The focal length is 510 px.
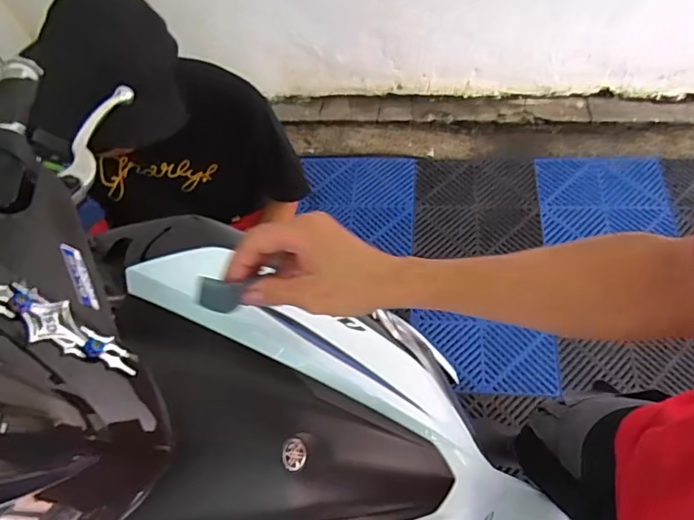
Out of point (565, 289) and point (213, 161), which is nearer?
point (565, 289)

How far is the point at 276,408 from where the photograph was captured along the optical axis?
43.9cm

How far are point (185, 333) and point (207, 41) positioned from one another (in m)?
1.382

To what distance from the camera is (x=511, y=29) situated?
1550 millimetres

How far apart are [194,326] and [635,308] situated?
0.380 metres

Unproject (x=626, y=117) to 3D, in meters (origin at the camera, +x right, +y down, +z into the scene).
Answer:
(0.944, -0.481, 1.650)

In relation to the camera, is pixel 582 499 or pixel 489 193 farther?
pixel 489 193

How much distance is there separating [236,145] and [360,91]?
0.830 metres

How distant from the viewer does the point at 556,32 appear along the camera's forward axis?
1.541m

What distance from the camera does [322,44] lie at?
1.602 metres

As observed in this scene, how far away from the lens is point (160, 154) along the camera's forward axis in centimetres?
105.1

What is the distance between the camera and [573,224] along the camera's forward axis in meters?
1.468

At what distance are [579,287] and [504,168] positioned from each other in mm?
1302

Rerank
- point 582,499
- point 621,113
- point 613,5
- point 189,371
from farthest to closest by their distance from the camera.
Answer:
1. point 621,113
2. point 613,5
3. point 582,499
4. point 189,371

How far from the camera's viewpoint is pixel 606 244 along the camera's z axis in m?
0.396

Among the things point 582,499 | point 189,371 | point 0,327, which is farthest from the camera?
point 582,499

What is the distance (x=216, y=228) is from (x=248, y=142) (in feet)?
1.758

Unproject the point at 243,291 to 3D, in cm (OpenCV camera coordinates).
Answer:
(-8.1, 2.5, 40.6)

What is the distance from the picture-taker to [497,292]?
0.393 meters

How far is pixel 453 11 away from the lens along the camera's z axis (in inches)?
59.55

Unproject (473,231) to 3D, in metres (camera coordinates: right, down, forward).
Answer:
(0.383, -0.086, 1.512)

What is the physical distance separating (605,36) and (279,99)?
1.091 m

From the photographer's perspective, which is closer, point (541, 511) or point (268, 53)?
point (541, 511)
